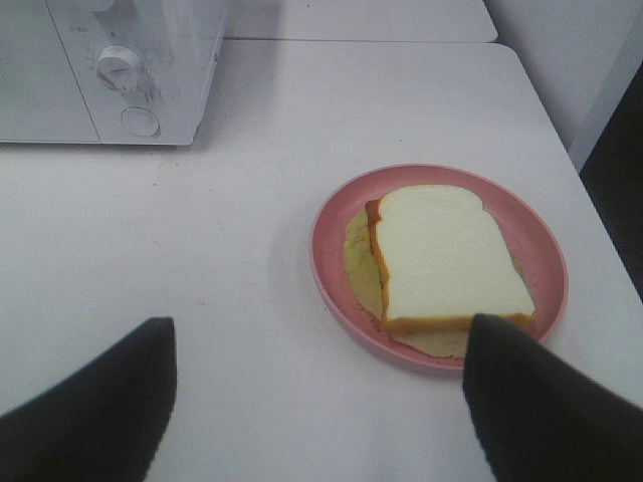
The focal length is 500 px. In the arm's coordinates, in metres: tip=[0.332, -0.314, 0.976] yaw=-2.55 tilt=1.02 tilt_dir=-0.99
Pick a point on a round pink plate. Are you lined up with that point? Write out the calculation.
Round pink plate: at (332, 236)
Where the gripper would land if lowered vertically: below the picture
Gap right in the picture: about 0.019 m
Gap up in the picture: about 0.210 m
Picture right, in the arm's axes = (cos(yaw), sin(yaw)) = (cos(-2.55), sin(-2.55)) = (-0.830, -0.558)
Picture up, in the arm's axes = (-sin(yaw), cos(yaw)) = (0.558, -0.830)
Move = gap right * picture right + gap up * picture up = 0.019 * (-0.830, -0.558) + 0.210 * (0.558, -0.830) = (0.101, -0.185) m
New position = tip + move = (0.332, -0.314) + (0.101, -0.185) = (0.433, -0.499) m
Length of the move = sqrt(0.101^2 + (-0.185)^2) = 0.211 m
Lined up (within 0.02 m)? 0.211 >= 0.02, so no
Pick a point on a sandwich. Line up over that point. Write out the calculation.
Sandwich: at (447, 256)
Where the gripper would land if lowered vertically: below the picture
Gap right in the picture: about 0.106 m
Gap up in the picture: about 0.165 m
Picture right, in the arm's axes = (cos(yaw), sin(yaw)) = (cos(-2.55), sin(-2.55)) = (-0.830, -0.558)
Picture up, in the arm's axes = (-sin(yaw), cos(yaw)) = (0.558, -0.830)
Move = gap right * picture right + gap up * picture up = 0.106 * (-0.830, -0.558) + 0.165 * (0.558, -0.830) = (0.004, -0.196) m
New position = tip + move = (0.332, -0.314) + (0.004, -0.196) = (0.336, -0.510) m
Length of the move = sqrt(0.004^2 + (-0.196)^2) = 0.196 m
Lined up before the move (within 0.02 m)? 0.196 >= 0.02, so no
